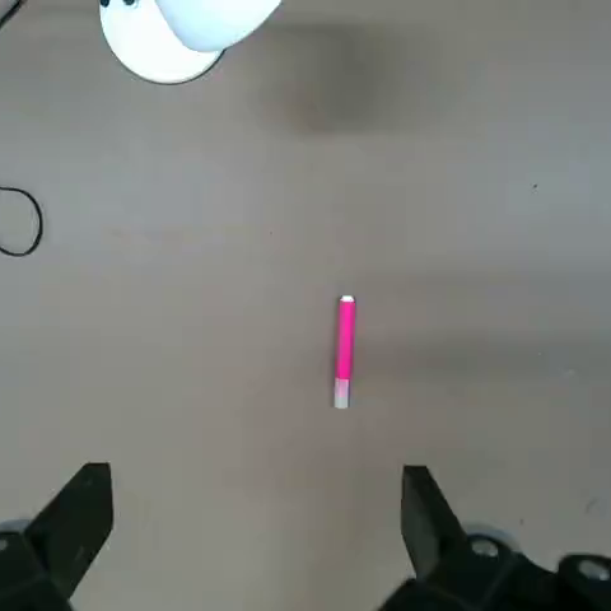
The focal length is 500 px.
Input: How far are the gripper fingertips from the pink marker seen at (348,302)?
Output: Distance is 42.1 centimeters.
